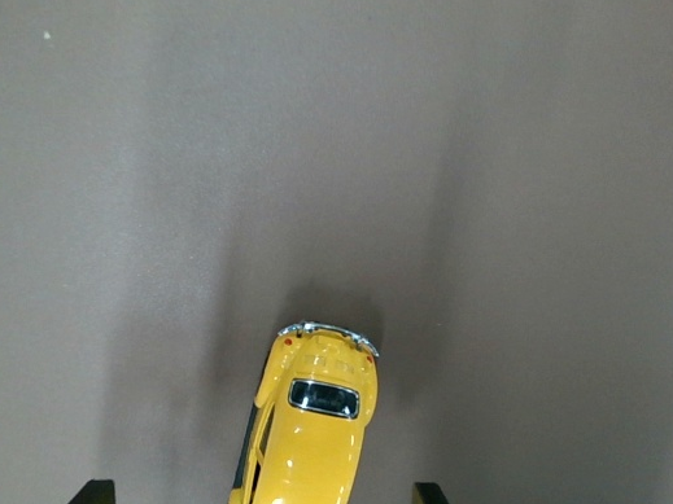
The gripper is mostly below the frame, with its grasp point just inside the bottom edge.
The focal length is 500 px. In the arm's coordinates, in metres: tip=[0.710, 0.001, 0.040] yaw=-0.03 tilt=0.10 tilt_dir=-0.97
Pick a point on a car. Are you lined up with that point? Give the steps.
Car: at (301, 470)
Where the gripper would land: (265, 466)
Gap right in the picture ≈ 0.013 m
Gap up in the picture ≈ -0.002 m
Picture right, in the arm's axes = (cos(yaw), sin(yaw)) = (cos(-0.03), sin(-0.03)) = (1.000, -0.030)
Picture up, in the arm's axes = (-sin(yaw), cos(yaw)) = (0.030, 1.000)
Move = gap right · picture right + gap up · picture up = 0.013 · (1.000, -0.030) + (-0.002) · (0.030, 1.000) = (0.013, -0.002) m
Goal = tip + move = (0.710, 0.001) + (0.013, -0.002) = (0.723, -0.001) m
Length of the move = √(0.013² + (-0.002)²) = 0.013 m
Lined up (within 0.02 m)? 0.013 < 0.02, so yes
